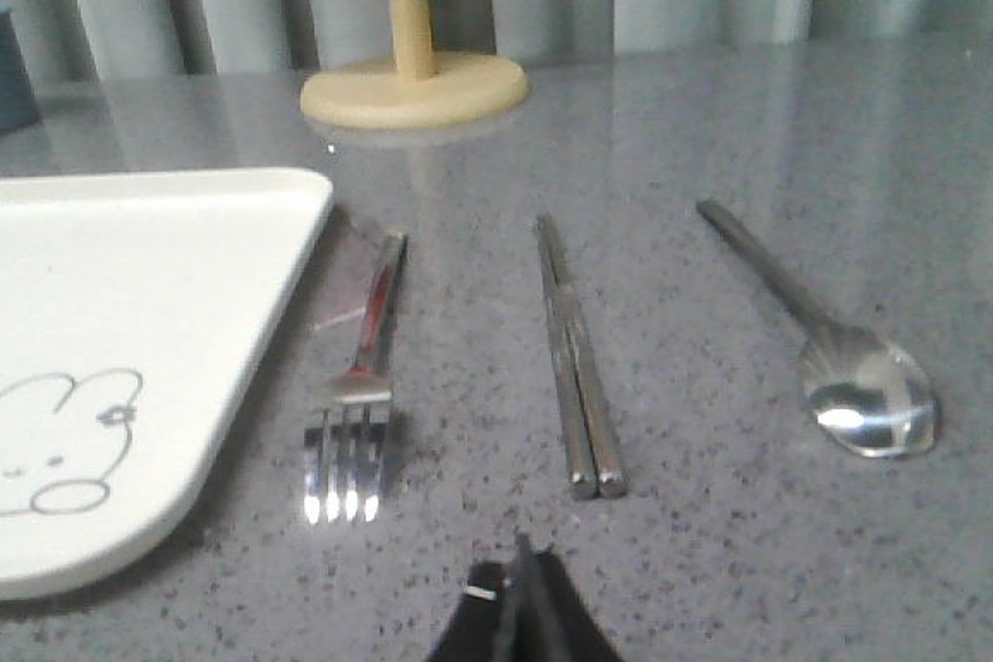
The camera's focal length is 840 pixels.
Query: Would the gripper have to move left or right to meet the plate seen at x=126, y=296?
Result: Going by the photo, left.
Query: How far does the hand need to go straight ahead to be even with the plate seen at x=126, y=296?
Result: 22 centimetres more.
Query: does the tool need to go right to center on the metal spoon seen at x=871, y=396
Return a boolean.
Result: true
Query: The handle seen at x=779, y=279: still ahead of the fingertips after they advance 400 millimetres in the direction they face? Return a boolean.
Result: false
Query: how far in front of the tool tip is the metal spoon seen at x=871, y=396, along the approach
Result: Approx. 13 centimetres.
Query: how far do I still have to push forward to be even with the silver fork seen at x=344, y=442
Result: It's 12 centimetres.
